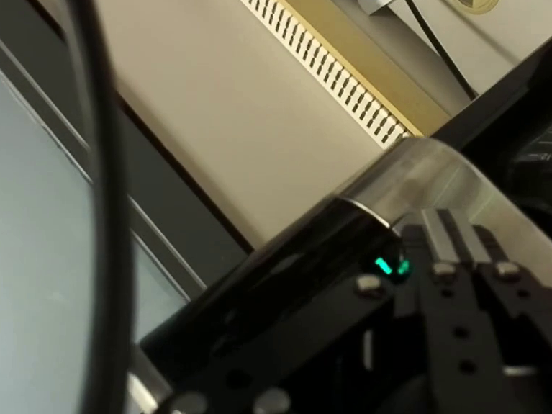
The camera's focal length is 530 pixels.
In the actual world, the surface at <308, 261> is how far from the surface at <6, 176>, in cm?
about 60.5 cm
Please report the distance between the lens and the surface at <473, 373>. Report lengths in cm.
about 8.4 cm
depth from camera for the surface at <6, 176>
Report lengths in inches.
about 27.1 in
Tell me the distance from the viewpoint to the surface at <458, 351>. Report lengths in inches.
about 3.5 in
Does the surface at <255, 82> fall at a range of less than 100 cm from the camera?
yes
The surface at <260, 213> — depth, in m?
about 0.579 m
